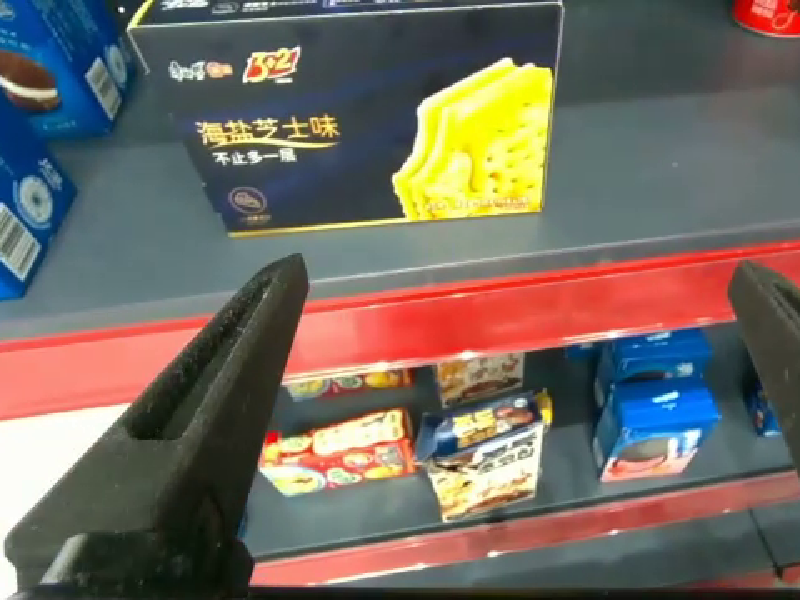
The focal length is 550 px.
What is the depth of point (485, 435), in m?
0.465
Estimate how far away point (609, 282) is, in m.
0.264
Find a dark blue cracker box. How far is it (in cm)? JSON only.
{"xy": [659, 422], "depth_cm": 49.7}
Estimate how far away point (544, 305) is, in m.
0.264
